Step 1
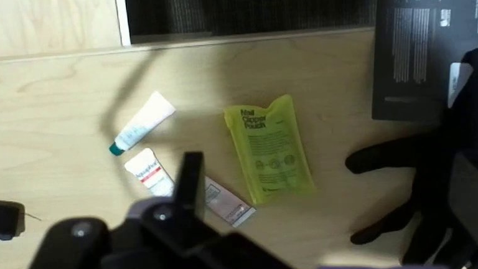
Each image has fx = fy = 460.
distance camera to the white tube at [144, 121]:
41 cm
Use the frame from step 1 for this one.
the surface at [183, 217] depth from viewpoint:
12 cm
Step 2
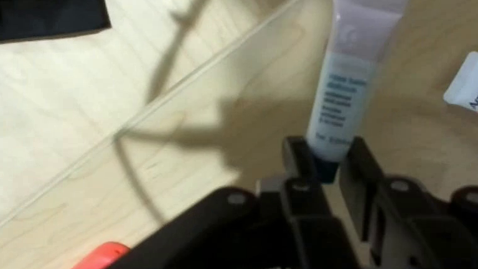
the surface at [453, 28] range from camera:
24 cm
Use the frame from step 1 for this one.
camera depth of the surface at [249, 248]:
9 cm
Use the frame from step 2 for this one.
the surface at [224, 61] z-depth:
25 cm
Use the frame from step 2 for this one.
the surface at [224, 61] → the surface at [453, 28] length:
12 cm
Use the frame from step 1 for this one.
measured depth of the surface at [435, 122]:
39 cm
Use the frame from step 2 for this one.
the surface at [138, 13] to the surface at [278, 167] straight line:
15 cm
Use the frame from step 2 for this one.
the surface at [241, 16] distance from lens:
31 cm
